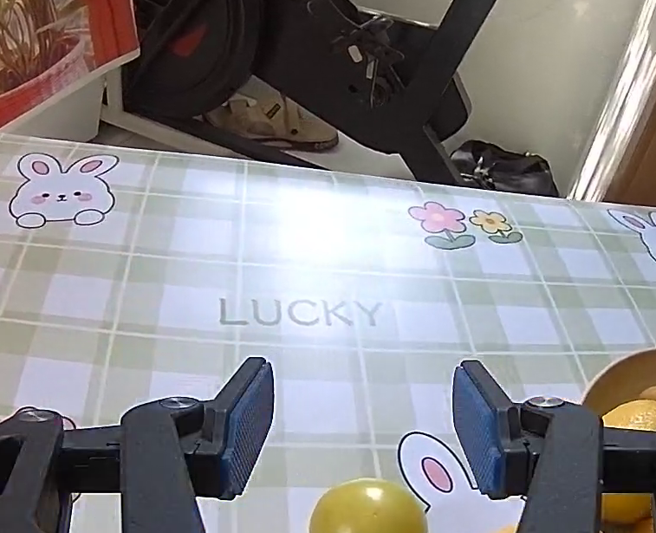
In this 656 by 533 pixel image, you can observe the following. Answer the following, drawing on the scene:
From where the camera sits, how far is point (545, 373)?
0.348 meters

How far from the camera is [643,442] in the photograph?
95mm

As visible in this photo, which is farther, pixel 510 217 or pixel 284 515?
pixel 510 217

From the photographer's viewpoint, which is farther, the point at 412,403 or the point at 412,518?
the point at 412,403

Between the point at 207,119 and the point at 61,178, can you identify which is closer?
the point at 61,178

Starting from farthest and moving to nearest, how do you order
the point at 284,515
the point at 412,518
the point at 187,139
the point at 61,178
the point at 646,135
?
the point at 187,139, the point at 646,135, the point at 61,178, the point at 284,515, the point at 412,518

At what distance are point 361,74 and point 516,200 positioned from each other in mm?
662

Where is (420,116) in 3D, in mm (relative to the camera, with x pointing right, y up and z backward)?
(157, 254, -1076)

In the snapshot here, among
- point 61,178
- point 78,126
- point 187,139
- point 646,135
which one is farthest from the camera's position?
point 187,139

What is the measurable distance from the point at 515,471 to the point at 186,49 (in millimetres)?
1174

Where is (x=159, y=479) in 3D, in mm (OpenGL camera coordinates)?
(-22, -28, -80)

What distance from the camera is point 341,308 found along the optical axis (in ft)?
1.193

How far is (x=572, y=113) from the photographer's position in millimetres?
1249

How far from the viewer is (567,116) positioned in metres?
1.256

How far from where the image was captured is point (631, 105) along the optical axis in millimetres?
795

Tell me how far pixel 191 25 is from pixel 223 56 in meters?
0.085

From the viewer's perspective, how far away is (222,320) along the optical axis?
34.2 centimetres

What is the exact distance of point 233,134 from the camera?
131.3 centimetres

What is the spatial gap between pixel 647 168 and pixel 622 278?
0.968ft

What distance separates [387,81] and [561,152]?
0.475 meters

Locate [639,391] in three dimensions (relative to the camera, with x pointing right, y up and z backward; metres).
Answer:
(0.170, -0.071, -0.324)

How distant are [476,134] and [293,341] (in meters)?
1.113

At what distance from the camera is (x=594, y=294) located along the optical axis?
0.407 meters
